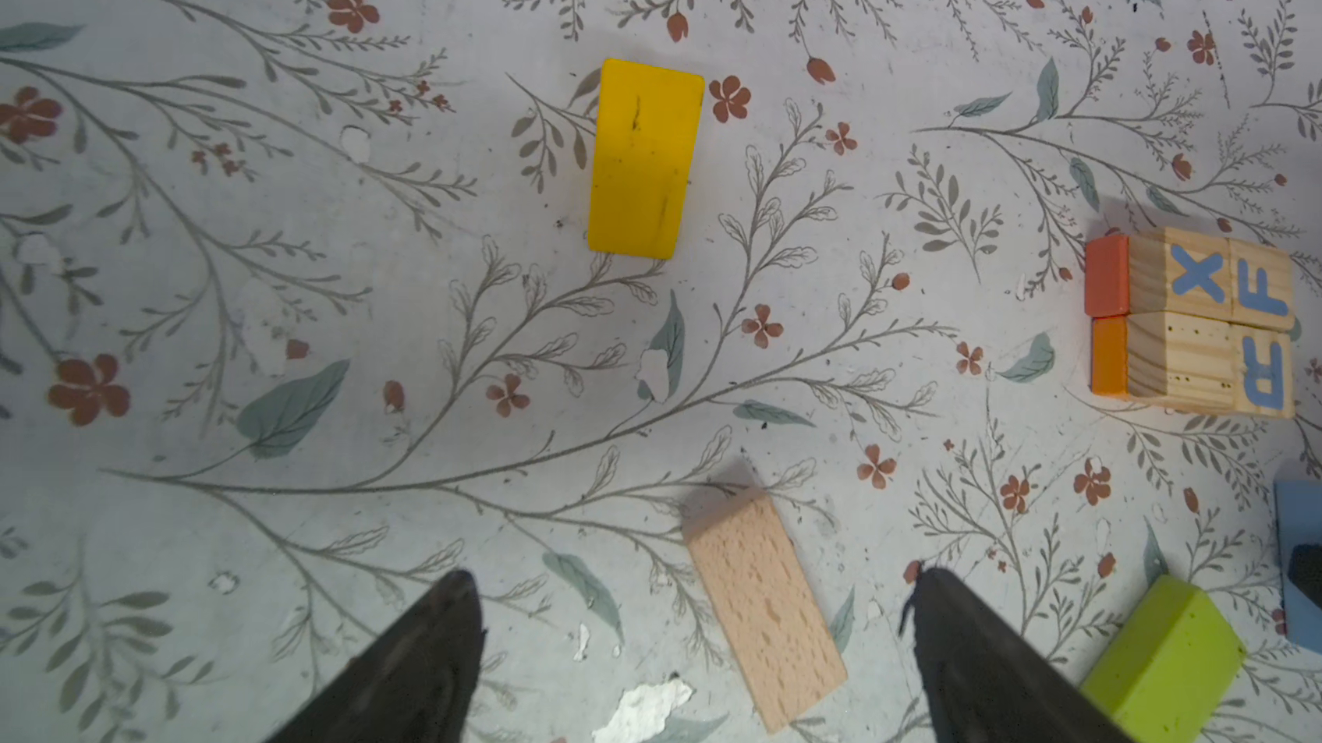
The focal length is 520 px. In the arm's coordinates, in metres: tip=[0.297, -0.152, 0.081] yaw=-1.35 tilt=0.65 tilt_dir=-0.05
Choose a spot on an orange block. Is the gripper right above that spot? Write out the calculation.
Orange block: at (1108, 291)
Spot straight below the gripper: (650, 507)
Offset right in the picture ≈ 0.180 m
Offset up in the picture ≈ 0.070 m
Picture right, in the arm's axes = (cos(yaw), sin(yaw)) = (cos(-1.35), sin(-1.35)) = (0.219, -0.976)
Picture up, in the arm's axes = (-sin(yaw), cos(yaw)) = (0.976, 0.219)
Move = offset right × picture right + offset up × picture up = 0.180 × (0.219, -0.976) + 0.070 × (0.976, 0.219) = (0.108, -0.160) m
Target = tip + move = (0.297, -0.152) + (0.108, -0.160) = (0.405, -0.312) m
Distance to move = √(0.108² + (-0.160)²) = 0.193 m
Lined up (within 0.02 m)? 0.193 ≥ 0.02, so no
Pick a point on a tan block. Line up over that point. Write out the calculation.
Tan block: at (739, 547)
Spot straight below the gripper: (650, 507)
Offset right in the picture ≈ 0.027 m
Offset up in the picture ≈ -0.009 m
Picture right, in the arm's axes = (cos(yaw), sin(yaw)) = (cos(-1.35), sin(-1.35)) = (0.219, -0.976)
Picture up, in the arm's axes = (-sin(yaw), cos(yaw)) = (0.976, 0.219)
Move = offset right × picture right + offset up × picture up = 0.027 × (0.219, -0.976) + (-0.009) × (0.976, 0.219) = (-0.003, -0.028) m
Target = tip + move = (0.297, -0.152) + (-0.003, -0.028) = (0.294, -0.180) m
Distance to move = √((-0.003)² + (-0.028)²) = 0.028 m
Lined up to begin with (within 0.02 m)? 0.028 ≥ 0.02, so no
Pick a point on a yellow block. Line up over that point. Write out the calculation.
Yellow block: at (650, 99)
Spot straight below the gripper: (650, 507)
Offset right in the picture ≈ -0.005 m
Offset up in the picture ≈ 0.113 m
Picture right, in the arm's axes = (cos(yaw), sin(yaw)) = (cos(-1.35), sin(-1.35)) = (0.219, -0.976)
Picture up, in the arm's axes = (-sin(yaw), cos(yaw)) = (0.976, 0.219)
Move = offset right × picture right + offset up × picture up = -0.005 × (0.219, -0.976) + 0.113 × (0.976, 0.219) = (0.109, 0.030) m
Target = tip + move = (0.297, -0.152) + (0.109, 0.030) = (0.406, -0.122) m
Distance to move = √(0.109² + 0.030²) = 0.113 m
Lined up to begin with (within 0.02 m)? 0.113 ≥ 0.02, so no
